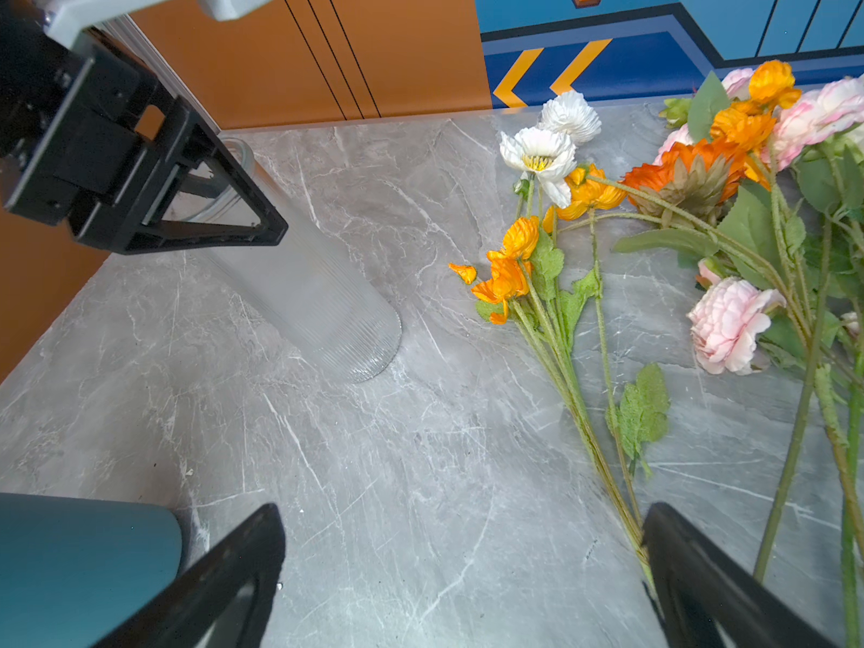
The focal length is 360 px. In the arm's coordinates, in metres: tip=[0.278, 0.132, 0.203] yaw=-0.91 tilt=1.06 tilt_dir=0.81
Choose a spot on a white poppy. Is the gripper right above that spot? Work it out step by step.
White poppy: pixel (539, 152)
Spot straight below the gripper: (532, 548)
Error right in the image ≈ 0.044 m
Error up in the image ≈ 0.276 m
Image right, in the arm's axes = (cos(yaw), sin(yaw)) = (cos(-0.91), sin(-0.91)) = (0.614, -0.790)
Image up, in the arm's axes = (-sin(yaw), cos(yaw)) = (0.790, 0.614)
Move = error right * image right + error up * image up = 0.044 * (0.614, -0.790) + 0.276 * (0.790, 0.614) = (0.245, 0.135) m
Target = tip + move = (0.278, 0.132) + (0.245, 0.135) = (0.523, 0.267) m
Length of the move = sqrt(0.245^2 + 0.135^2) = 0.280 m
Lined up (within 0.02 m)? 0.280 >= 0.02, so no
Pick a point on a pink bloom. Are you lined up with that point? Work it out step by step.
Pink bloom: pixel (730, 320)
Spot straight below the gripper: (532, 548)
Error right in the image ≈ 0.150 m
Error up in the image ≈ 0.119 m
Image right, in the arm's axes = (cos(yaw), sin(yaw)) = (cos(-0.91), sin(-0.91)) = (0.614, -0.790)
Image up, in the arm's axes = (-sin(yaw), cos(yaw)) = (0.790, 0.614)
Move = error right * image right + error up * image up = 0.150 * (0.614, -0.790) + 0.119 * (0.790, 0.614) = (0.186, -0.045) m
Target = tip + move = (0.278, 0.132) + (0.186, -0.045) = (0.464, 0.087) m
Length of the move = sqrt(0.186^2 + (-0.045)^2) = 0.191 m
Lined up (within 0.02 m)? 0.191 >= 0.02, so no
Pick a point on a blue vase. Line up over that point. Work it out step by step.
Blue vase: pixel (63, 563)
Spot straight below the gripper: (532, 548)
Error right in the image ≈ -0.293 m
Error up in the image ≈ -0.008 m
Image right, in the arm's axes = (cos(yaw), sin(yaw)) = (cos(-0.91), sin(-0.91)) = (0.614, -0.790)
Image up, in the arm's axes = (-sin(yaw), cos(yaw)) = (0.790, 0.614)
Move = error right * image right + error up * image up = -0.293 * (0.614, -0.790) + (-0.008) * (0.790, 0.614) = (-0.186, 0.227) m
Target = tip + move = (0.278, 0.132) + (-0.186, 0.227) = (0.092, 0.359) m
Length of the move = sqrt((-0.186)^2 + 0.227^2) = 0.293 m
Lined up before the move (within 0.02 m)? 0.293 >= 0.02, so no
